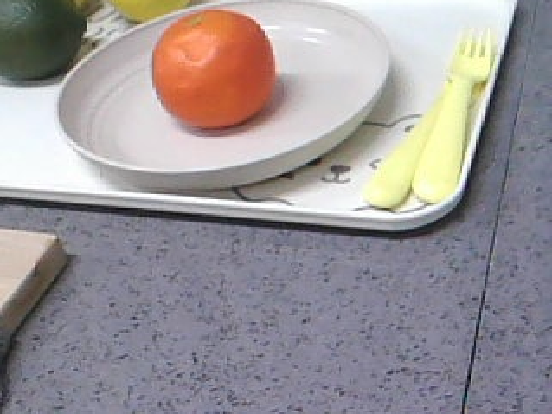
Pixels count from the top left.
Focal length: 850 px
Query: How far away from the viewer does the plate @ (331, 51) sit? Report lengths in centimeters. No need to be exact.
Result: 56 centimeters
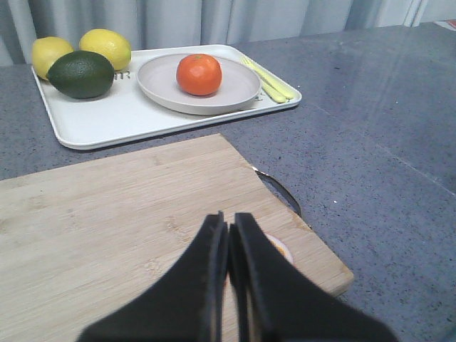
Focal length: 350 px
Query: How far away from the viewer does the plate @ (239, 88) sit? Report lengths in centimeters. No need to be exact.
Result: 60 centimeters
